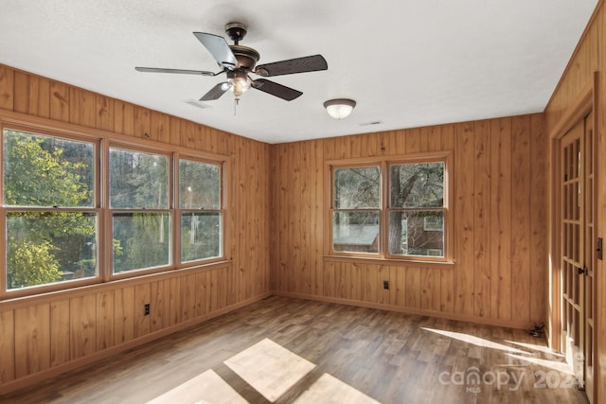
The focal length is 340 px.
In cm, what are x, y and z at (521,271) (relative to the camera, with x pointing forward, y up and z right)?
(425, -86, 271)

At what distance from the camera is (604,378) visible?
198 centimetres

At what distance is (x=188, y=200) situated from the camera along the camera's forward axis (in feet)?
14.8

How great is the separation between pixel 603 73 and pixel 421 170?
9.69 feet

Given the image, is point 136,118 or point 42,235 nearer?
point 42,235

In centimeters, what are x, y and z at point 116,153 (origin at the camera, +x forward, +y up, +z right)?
(366, 52, -198)

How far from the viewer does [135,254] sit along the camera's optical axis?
383 centimetres

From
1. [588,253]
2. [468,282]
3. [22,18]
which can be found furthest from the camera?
[468,282]

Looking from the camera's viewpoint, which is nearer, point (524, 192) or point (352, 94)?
point (352, 94)

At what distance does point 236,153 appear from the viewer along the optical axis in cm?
528

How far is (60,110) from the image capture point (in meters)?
3.16

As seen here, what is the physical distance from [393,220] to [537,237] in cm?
178

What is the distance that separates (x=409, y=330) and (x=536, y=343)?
1.33 meters

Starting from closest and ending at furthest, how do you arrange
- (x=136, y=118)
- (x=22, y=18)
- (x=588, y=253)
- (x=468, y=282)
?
1. (x=22, y=18)
2. (x=588, y=253)
3. (x=136, y=118)
4. (x=468, y=282)

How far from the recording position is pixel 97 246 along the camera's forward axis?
11.3 feet

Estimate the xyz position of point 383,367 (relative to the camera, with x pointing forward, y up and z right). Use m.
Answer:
(3.22, -1.56, 0.76)

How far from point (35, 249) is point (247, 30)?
103 inches

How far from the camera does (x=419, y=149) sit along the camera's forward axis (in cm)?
485

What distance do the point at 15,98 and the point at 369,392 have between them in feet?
12.5

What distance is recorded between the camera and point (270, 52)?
8.43ft

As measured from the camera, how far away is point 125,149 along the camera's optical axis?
3.74 m

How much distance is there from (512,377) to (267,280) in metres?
3.83

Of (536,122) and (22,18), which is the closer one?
(22,18)
